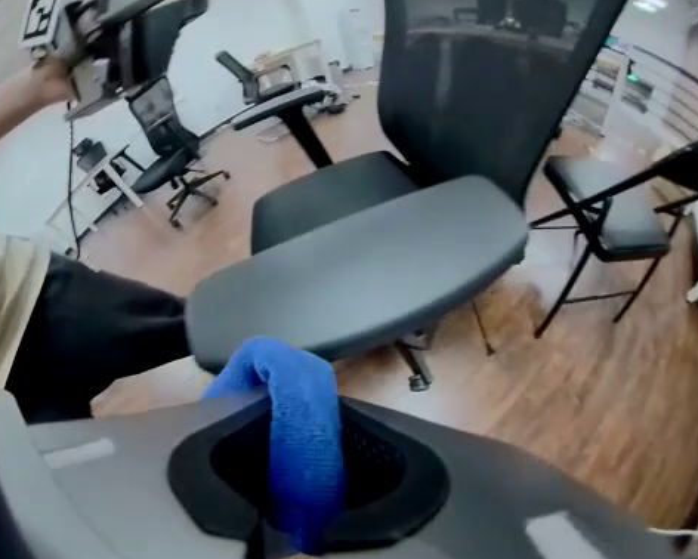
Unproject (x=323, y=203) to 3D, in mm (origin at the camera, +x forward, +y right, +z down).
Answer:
(511, -59, -182)

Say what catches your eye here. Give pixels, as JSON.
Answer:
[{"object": "cloth", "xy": [292, 441]}]

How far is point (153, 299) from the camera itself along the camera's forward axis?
36.4 centimetres

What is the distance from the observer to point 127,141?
1904 mm

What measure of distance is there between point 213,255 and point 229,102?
319.9 cm

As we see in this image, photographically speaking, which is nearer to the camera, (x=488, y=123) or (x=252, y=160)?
(x=488, y=123)

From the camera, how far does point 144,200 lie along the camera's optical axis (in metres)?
2.012

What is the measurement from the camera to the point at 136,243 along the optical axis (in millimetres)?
1484

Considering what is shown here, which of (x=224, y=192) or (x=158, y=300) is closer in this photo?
(x=158, y=300)

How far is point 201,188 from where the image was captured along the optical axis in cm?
169.3

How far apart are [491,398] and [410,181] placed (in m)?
0.692

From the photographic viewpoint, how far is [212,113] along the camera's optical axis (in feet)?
8.386

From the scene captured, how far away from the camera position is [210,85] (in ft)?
7.442

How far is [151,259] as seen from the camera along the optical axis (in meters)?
1.287

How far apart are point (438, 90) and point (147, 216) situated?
2680 mm

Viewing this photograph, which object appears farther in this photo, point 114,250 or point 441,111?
point 114,250

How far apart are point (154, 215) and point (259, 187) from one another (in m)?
1.315

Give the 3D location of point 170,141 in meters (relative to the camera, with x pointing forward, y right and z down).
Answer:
(1.164, -1.288, -1.038)
